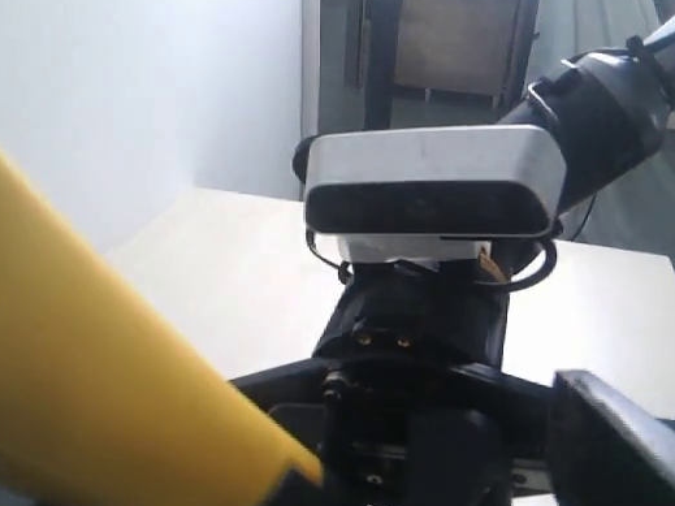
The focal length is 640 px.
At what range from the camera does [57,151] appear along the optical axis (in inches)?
26.97

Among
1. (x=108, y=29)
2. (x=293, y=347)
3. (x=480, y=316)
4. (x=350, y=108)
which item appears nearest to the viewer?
(x=480, y=316)

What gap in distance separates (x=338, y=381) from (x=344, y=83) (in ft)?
10.417

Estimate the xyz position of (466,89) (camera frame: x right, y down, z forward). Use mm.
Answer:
(672, -855, 3312)

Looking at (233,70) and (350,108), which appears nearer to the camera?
(233,70)

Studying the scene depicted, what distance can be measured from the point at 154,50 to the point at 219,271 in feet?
1.024

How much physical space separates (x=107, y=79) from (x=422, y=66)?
2739 mm

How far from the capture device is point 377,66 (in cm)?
257.1

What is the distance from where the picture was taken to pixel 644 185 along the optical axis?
215.7 centimetres

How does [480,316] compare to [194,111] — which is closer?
[480,316]

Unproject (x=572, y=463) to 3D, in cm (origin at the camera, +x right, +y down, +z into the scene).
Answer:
(3.9, 3.5, 10.7)

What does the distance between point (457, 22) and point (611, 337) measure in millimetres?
2794

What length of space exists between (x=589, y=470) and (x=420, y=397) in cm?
9.8

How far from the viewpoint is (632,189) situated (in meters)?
2.184

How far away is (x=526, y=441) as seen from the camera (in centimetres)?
18.8

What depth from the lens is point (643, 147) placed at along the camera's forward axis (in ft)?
0.915

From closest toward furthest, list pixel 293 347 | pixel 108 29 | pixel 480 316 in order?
pixel 480 316 → pixel 293 347 → pixel 108 29

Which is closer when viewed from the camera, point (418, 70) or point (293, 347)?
point (293, 347)

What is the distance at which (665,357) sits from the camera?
64.6 centimetres

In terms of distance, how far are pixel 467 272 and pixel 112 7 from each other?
66.7 centimetres

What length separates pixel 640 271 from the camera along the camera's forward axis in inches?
31.33

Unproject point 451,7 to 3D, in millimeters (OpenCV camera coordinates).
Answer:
(563, -1209, 3130)

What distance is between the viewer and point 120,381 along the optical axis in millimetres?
72
